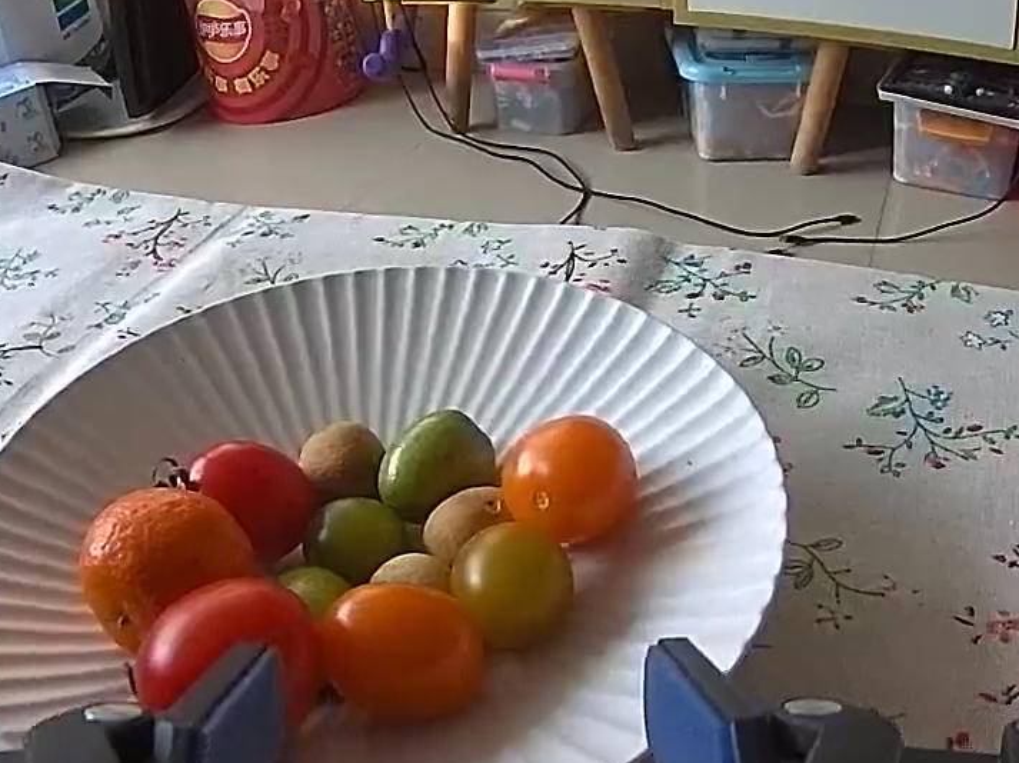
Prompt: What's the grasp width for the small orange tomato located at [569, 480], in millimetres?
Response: around 32 mm

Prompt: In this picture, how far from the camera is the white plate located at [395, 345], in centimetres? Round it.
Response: around 33 cm

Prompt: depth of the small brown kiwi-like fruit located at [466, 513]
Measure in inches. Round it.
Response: around 10 in

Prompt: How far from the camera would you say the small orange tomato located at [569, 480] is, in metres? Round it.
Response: around 0.25 m

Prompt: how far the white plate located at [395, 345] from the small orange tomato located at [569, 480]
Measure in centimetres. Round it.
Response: around 10 cm

